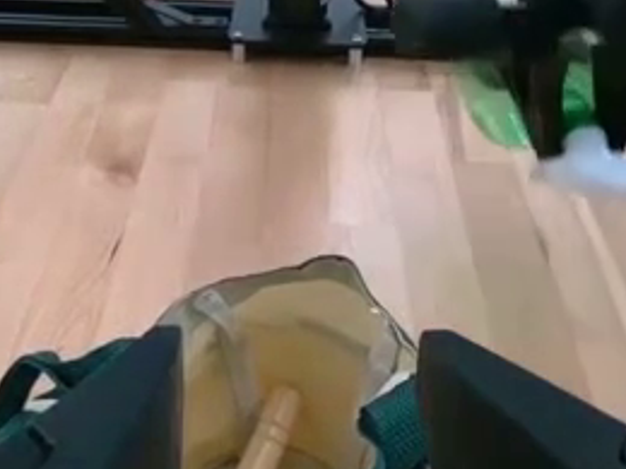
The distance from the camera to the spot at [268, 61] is 71 cm.
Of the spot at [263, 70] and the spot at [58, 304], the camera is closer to the spot at [58, 304].
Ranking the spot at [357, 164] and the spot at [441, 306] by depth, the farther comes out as the spot at [357, 164].
